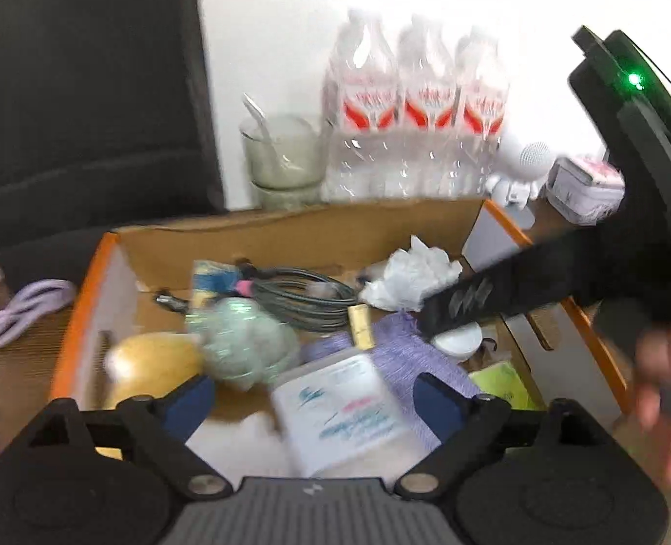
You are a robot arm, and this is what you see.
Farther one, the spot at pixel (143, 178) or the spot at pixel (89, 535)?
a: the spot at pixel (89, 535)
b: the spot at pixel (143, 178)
b
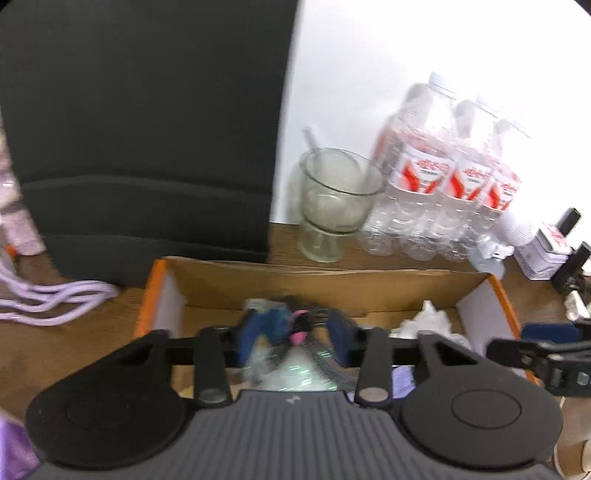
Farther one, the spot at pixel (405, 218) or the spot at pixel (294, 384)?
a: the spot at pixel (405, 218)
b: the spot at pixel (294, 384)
a
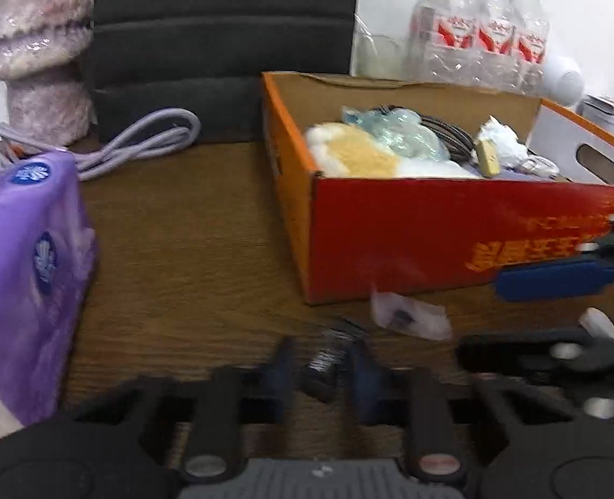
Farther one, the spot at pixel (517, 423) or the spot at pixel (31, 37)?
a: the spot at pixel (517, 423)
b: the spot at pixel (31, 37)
b
